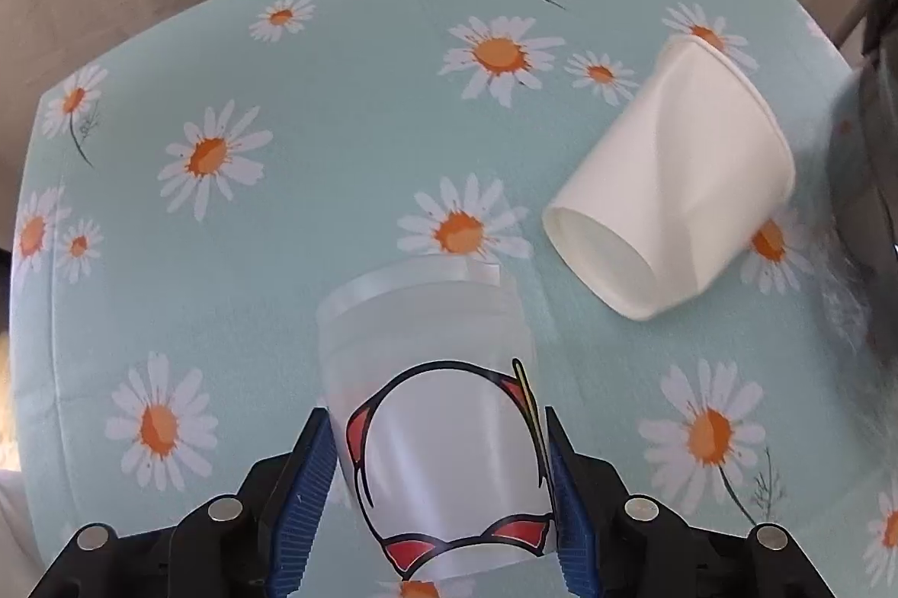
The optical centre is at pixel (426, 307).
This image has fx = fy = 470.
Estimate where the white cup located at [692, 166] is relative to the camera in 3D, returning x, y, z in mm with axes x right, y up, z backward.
(90, 46, -135)
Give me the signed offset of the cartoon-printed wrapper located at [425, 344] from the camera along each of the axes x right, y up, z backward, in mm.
(0, -8, -92)
